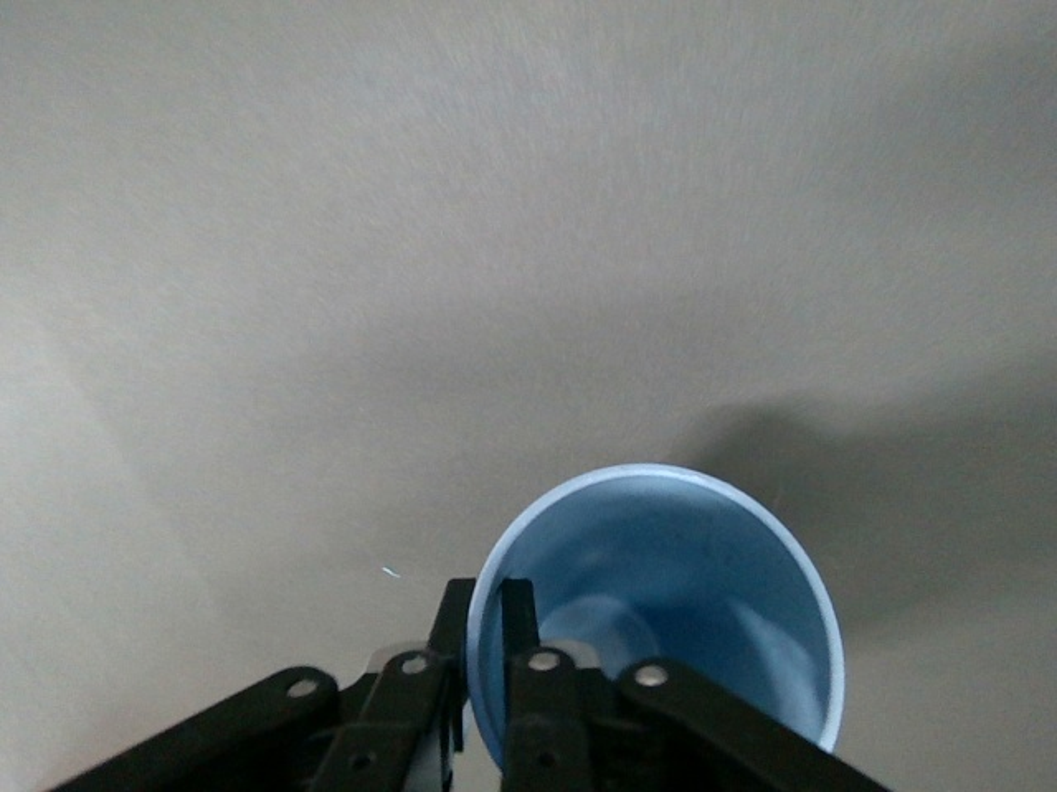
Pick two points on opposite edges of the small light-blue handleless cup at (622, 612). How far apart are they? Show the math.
Physical size ≈ 8.3 cm
Opposite edges: (467, 620), (832, 603)
Apparent size = √((832 - 467)² + (620 - 603)²) = 365 px
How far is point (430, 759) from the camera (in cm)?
10.0
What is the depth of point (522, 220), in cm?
19.4
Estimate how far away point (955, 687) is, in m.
0.199
